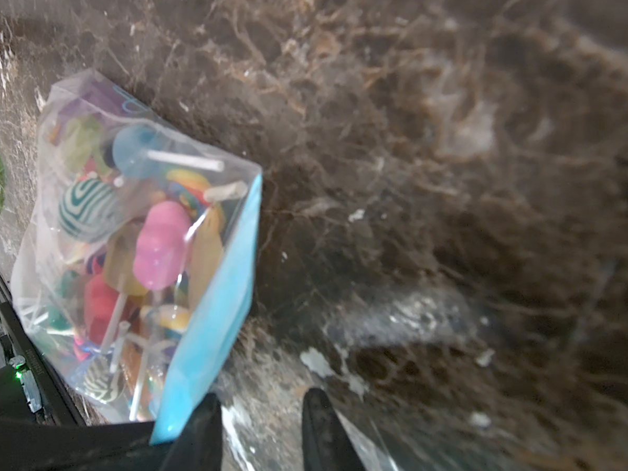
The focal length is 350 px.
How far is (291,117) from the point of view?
0.088 metres

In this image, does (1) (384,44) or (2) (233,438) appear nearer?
(1) (384,44)

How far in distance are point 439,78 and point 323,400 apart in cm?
7.4

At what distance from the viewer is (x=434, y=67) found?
6.8 centimetres

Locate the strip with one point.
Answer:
(217,303)

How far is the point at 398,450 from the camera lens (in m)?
0.097

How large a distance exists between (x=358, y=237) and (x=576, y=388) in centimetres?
4.5

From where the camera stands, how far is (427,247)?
78mm

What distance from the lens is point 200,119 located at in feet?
0.348

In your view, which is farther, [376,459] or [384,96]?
[376,459]

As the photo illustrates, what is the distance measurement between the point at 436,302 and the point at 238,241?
48 mm

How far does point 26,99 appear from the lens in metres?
0.189

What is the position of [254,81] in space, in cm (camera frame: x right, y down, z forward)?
(-1.6, -3.9, 9.1)

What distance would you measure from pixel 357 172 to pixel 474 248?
2.7 centimetres

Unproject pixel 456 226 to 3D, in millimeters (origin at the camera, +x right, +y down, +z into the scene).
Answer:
(27, -2, 74)

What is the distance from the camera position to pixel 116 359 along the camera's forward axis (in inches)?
4.76

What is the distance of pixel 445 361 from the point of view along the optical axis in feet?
0.272

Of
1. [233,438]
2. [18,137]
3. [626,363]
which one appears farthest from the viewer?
[18,137]
